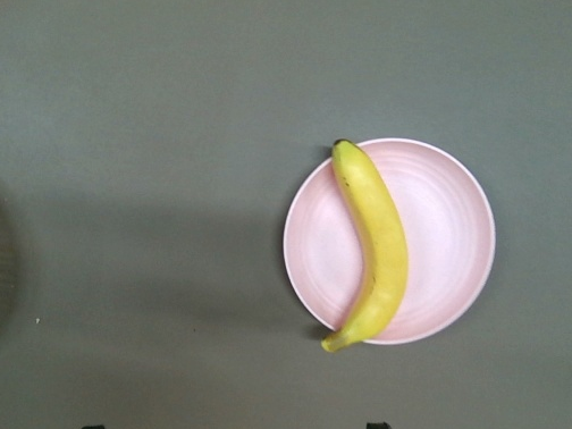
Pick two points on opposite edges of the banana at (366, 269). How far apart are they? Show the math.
True size ~ 16.0 cm
Edges: (363, 339), (372, 162)
Size in the image = sqrt((372 - 363)**2 + (339 - 162)**2) = 177 px
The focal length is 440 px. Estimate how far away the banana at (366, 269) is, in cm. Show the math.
Depth = focal length * true size / size in the image = 440 * 16.0 / 177 = 39.8 cm
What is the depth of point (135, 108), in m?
0.440
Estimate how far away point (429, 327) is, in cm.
42.4
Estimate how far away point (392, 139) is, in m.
0.393
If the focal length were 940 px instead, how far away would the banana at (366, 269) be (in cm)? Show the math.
Depth = focal length * true size / size in the image = 940 * 16.0 / 177 = 85.0 cm
